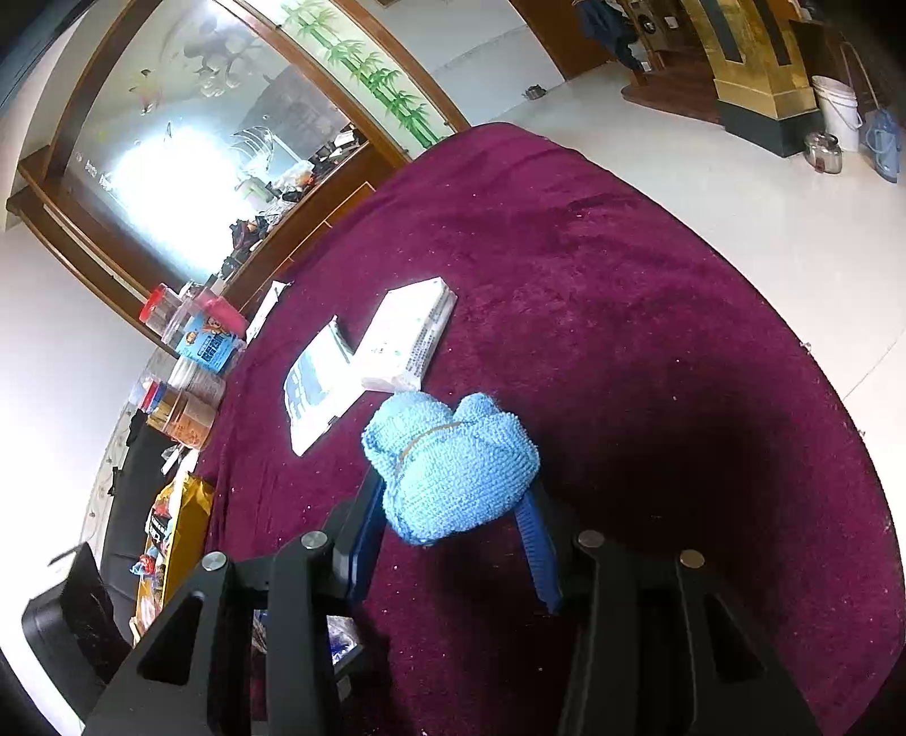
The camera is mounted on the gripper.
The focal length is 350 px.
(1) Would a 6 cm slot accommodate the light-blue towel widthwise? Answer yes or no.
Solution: yes
